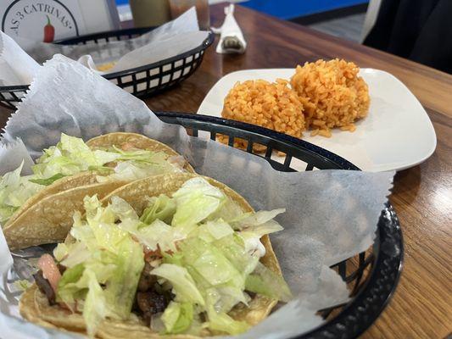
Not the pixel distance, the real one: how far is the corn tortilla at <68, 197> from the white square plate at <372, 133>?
27.9 centimetres or so.
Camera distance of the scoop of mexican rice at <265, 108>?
51.9 centimetres.
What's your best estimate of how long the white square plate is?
About 20.2 centimetres, I think.
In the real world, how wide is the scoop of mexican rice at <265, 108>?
Around 6.8 centimetres, I'd say.
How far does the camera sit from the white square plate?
Close to 53.7 centimetres.
